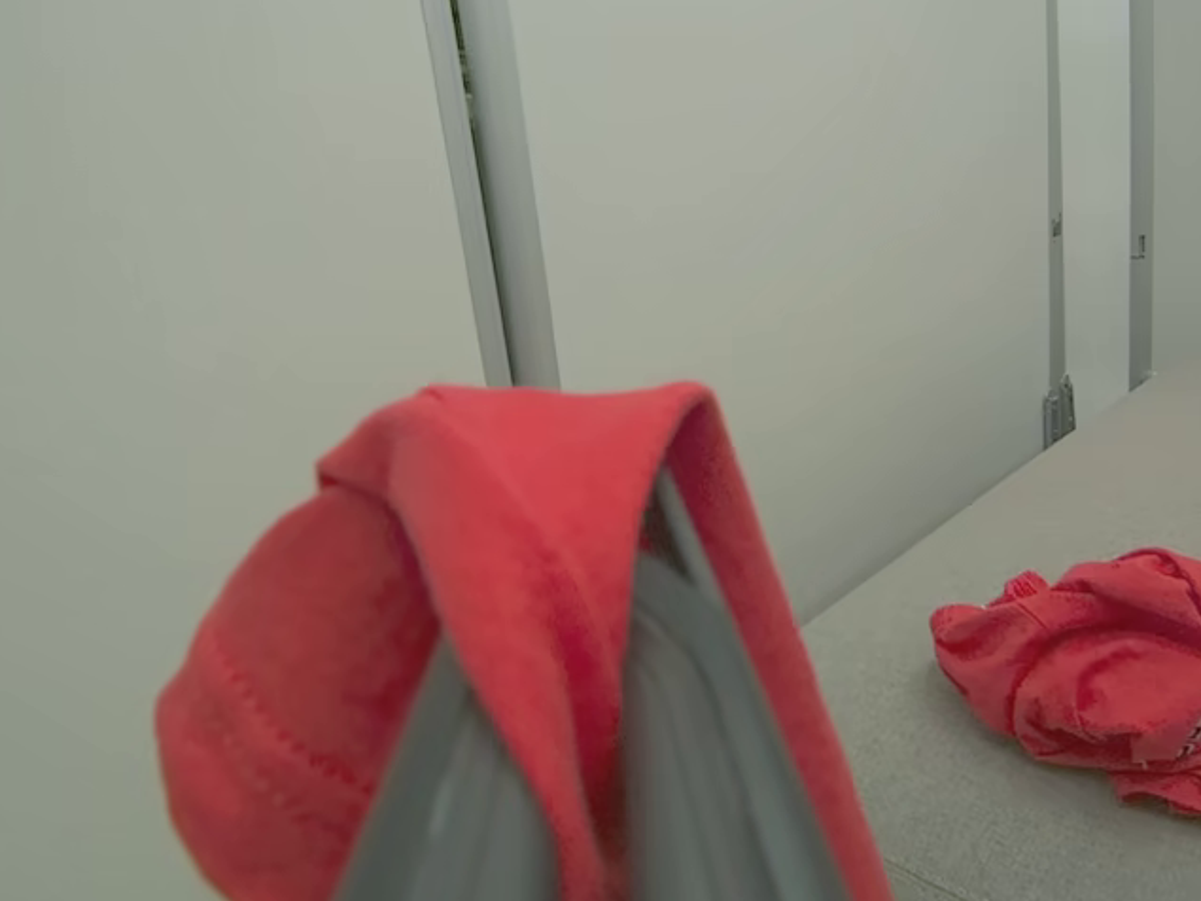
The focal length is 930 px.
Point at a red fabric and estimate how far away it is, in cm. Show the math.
Position in the image: (1094, 663)
Opposite edges: (1088, 768), (1148, 549)
Size in pixels = √((1148 − 1088)² + (768 − 549)²) = 227 px
True size ≈ 11.6 cm
Depth = focal length × true size / size in pixels = 930 × 11.6 / 227 = 47.5 cm
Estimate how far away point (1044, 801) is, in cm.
47.3
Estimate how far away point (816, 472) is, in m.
1.102
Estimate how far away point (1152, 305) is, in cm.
132.8
